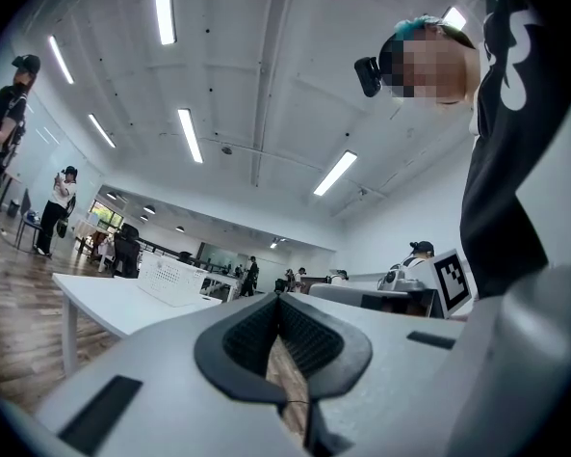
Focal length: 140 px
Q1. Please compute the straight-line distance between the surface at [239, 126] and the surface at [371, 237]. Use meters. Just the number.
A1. 3.68

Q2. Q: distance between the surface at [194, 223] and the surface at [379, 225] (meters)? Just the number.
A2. 6.32

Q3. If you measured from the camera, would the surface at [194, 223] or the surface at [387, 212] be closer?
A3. surface at [387, 212]

